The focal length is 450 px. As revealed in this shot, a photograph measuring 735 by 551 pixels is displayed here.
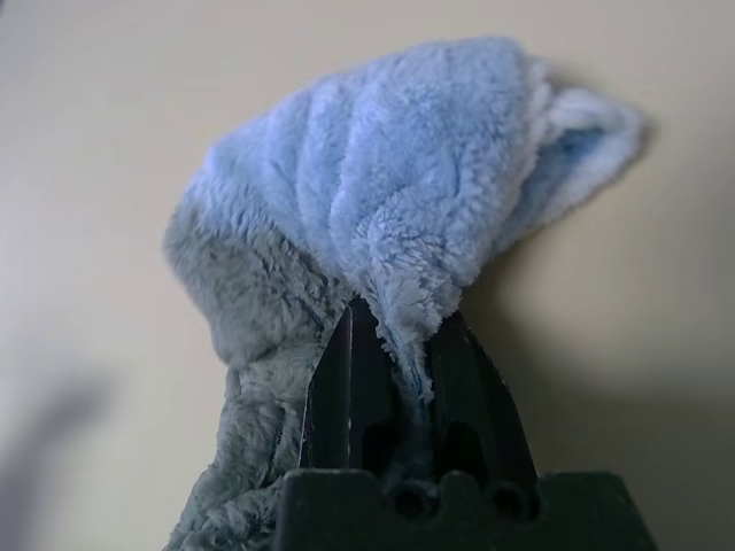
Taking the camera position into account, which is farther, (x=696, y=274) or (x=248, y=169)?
(x=248, y=169)

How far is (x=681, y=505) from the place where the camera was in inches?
3.25

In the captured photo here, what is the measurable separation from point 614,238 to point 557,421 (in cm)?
4.2

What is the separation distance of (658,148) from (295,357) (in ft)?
0.322

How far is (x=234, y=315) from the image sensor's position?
122 mm

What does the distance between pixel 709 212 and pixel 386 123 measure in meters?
0.068

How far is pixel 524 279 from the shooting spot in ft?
0.359

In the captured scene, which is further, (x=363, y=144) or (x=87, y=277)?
(x=87, y=277)

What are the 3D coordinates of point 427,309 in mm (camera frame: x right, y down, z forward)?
(14, 7, 95)

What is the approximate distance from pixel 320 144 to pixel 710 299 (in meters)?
0.089

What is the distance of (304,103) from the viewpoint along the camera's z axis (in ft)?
0.380

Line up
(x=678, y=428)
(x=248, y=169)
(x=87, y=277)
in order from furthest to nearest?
(x=87, y=277) > (x=248, y=169) > (x=678, y=428)

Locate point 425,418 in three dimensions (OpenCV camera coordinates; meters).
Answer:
(0.013, 0.028, 0.089)

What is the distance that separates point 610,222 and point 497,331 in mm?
36

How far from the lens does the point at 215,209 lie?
4.84 inches

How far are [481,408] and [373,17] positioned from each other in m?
0.148

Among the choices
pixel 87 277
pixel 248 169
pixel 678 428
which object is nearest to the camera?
pixel 678 428

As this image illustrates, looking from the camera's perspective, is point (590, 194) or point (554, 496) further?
point (590, 194)

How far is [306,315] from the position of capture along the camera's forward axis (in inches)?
4.85

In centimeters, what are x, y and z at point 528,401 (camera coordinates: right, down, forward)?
(3.9, 2.9, 10.4)

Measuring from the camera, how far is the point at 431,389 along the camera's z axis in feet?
0.292

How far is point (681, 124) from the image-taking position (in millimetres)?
95

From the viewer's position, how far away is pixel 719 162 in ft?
0.293
